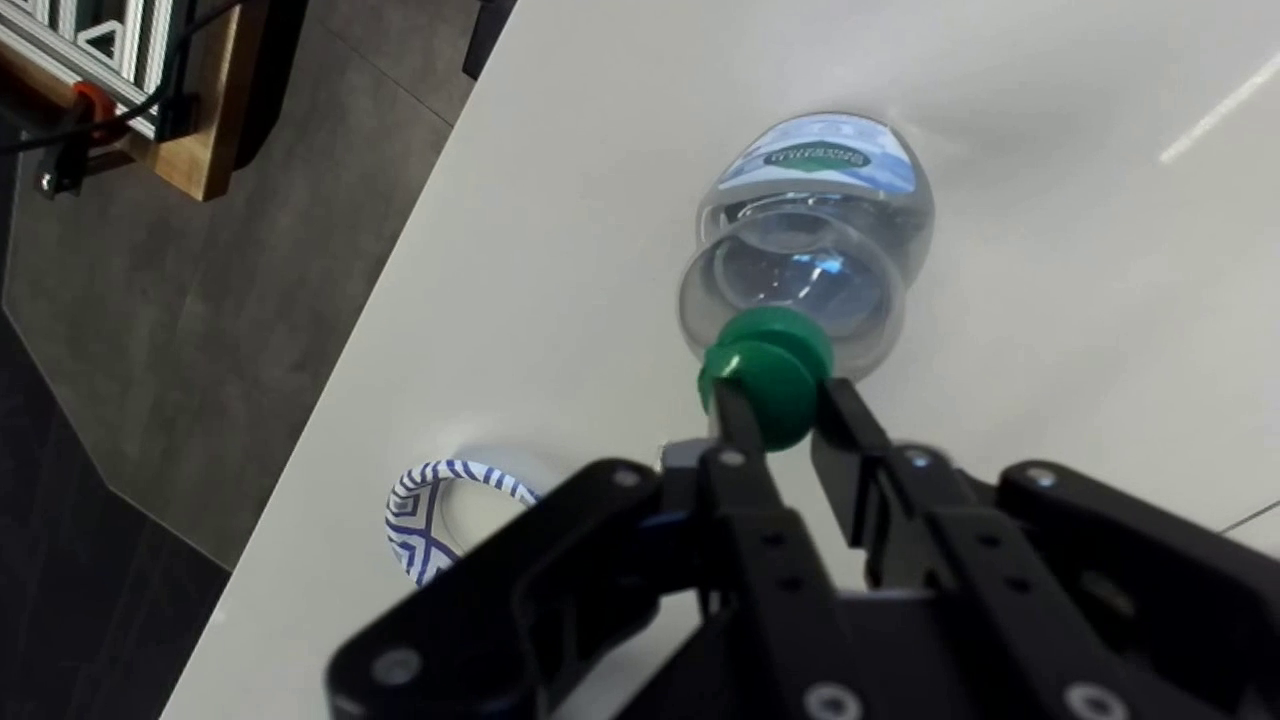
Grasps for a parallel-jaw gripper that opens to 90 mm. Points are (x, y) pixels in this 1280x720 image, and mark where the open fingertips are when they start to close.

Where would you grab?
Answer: [[404, 451], [454, 494]]

